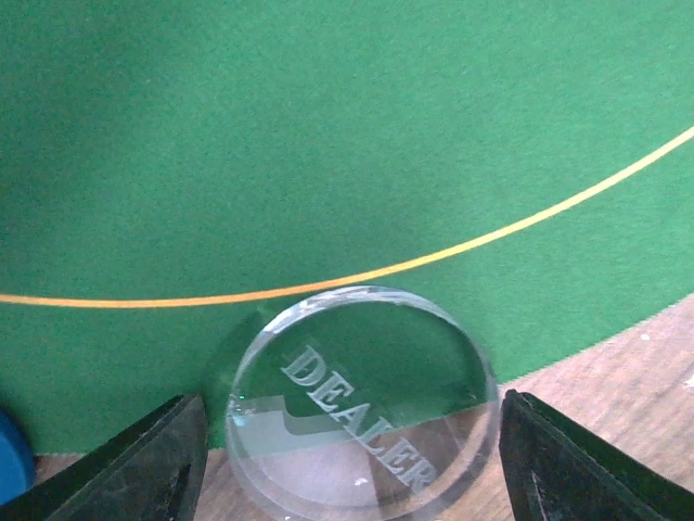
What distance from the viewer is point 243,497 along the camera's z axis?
10.7 cm

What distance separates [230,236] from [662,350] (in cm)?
11.1

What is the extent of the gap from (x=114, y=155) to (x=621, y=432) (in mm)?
141

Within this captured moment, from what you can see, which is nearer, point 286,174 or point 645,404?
point 286,174

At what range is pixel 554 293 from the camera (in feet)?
0.32

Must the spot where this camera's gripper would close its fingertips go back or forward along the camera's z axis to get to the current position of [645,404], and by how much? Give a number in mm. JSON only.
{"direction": "forward", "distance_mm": 18}

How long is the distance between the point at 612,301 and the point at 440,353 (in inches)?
1.74

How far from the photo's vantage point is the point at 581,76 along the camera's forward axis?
0.09 metres

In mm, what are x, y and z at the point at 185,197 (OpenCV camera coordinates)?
(-33, -13, 85)

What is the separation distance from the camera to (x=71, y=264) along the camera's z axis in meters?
0.09

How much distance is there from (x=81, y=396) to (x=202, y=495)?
0.04 m

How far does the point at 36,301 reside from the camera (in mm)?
87

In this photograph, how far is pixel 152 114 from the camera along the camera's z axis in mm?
80

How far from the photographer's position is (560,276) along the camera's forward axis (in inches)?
3.85

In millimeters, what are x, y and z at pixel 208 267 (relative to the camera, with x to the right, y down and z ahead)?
(-30, 1, 89)

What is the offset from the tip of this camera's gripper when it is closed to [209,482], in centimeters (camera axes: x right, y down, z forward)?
(-3.6, 2.0, 1.0)

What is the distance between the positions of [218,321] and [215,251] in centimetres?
1.6

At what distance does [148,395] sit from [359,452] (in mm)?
49

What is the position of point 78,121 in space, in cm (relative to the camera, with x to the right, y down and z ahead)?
(-5.1, -2.7, 7.9)

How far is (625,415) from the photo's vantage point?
11.3 centimetres

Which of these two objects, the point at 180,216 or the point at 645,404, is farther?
the point at 645,404

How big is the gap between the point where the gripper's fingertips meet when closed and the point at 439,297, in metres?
0.03

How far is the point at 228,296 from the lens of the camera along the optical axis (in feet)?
0.30

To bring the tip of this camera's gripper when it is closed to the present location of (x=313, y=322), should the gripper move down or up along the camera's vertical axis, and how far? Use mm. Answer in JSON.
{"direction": "up", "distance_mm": 22}
